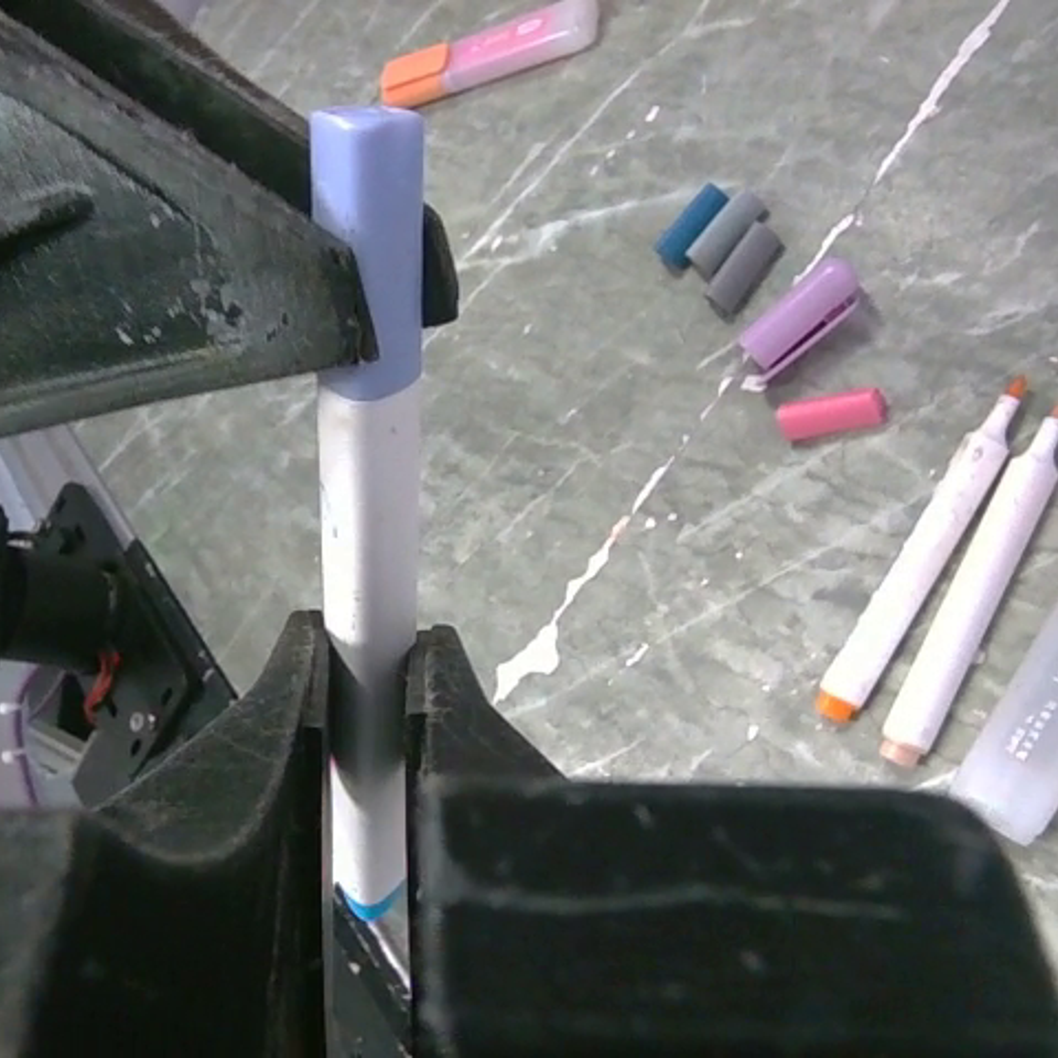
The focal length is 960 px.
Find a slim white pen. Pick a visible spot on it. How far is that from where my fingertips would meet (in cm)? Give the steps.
Where the fingertips would meet: at (390, 645), depth: about 14.9 cm
Slim white pen: at (880, 629), depth: about 28.0 cm
Ahead = object depth - fingertip depth = 28.0 - 14.9 = 13.1 cm
Right of the fingertips: about 13.9 cm
Down from the fingertips: about 1.2 cm
Total distance = sqrt(ahead^2 + right^2 + down^2) = sqrt(13.1^2 + 13.9^2 + 1.2^2) = 19.1 cm
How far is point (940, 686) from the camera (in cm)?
26.8
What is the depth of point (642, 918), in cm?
3.2
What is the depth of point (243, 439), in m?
0.51
